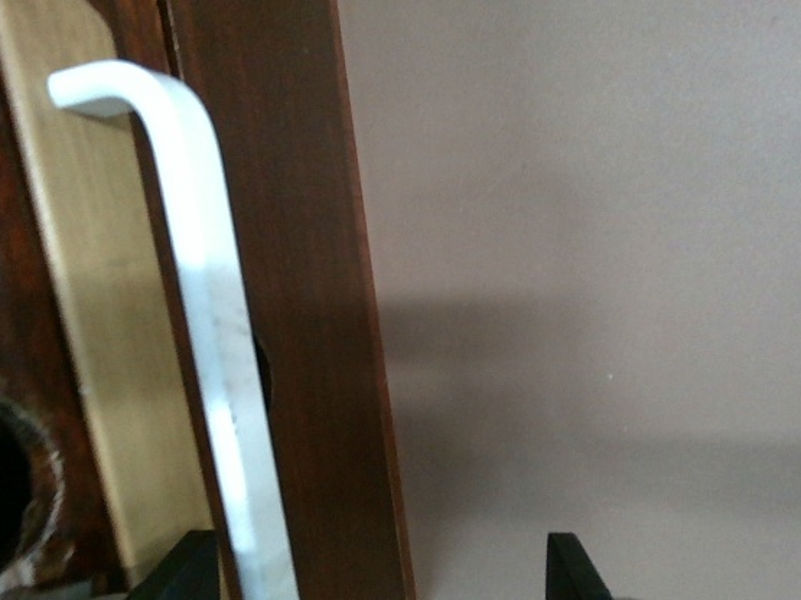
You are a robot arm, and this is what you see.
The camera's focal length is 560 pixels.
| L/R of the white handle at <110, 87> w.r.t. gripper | Left |
